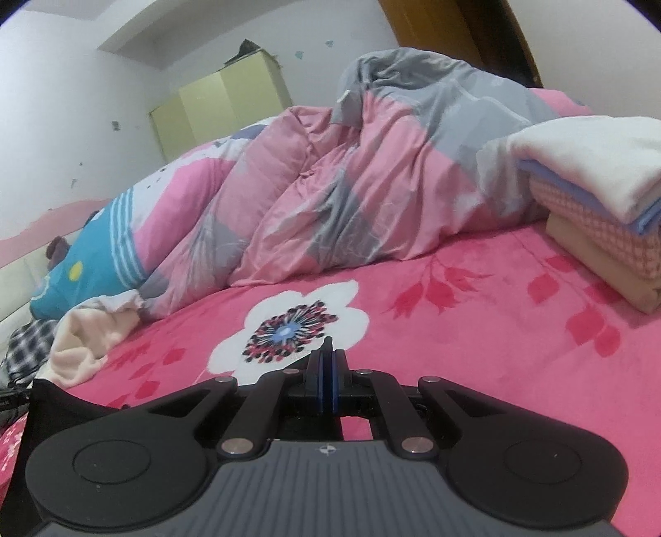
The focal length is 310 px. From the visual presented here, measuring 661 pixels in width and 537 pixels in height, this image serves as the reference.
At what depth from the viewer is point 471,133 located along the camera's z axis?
0.43 metres

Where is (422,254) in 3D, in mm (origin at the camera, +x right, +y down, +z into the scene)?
(145, -46, 464)

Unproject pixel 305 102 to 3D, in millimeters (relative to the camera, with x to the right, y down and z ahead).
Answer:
(-186, -1423, 2114)

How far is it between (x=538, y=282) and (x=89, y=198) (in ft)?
6.36

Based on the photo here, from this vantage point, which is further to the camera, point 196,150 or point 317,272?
point 196,150

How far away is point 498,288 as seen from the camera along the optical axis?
312mm

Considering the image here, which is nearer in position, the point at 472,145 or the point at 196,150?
the point at 472,145

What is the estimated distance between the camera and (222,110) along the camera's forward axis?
6.047ft

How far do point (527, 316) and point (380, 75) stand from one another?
58.5 centimetres

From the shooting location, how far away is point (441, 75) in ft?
1.78

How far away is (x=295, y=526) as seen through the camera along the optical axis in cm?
3.6

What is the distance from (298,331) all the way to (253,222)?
1.120 ft

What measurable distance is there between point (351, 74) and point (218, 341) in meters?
0.60

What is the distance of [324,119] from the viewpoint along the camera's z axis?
644 millimetres

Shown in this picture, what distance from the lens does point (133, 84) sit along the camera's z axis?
66.37 inches

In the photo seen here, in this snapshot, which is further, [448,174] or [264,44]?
[264,44]

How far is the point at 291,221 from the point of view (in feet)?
1.76

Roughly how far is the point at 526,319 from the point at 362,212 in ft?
0.98

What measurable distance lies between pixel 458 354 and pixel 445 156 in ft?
1.11

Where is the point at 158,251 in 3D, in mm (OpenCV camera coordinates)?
(-420, -80, 673)

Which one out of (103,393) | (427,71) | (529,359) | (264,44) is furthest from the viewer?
(264,44)

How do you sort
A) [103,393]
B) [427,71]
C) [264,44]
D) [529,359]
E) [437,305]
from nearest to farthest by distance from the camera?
[529,359] → [437,305] → [103,393] → [427,71] → [264,44]

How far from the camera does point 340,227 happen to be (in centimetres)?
48.9
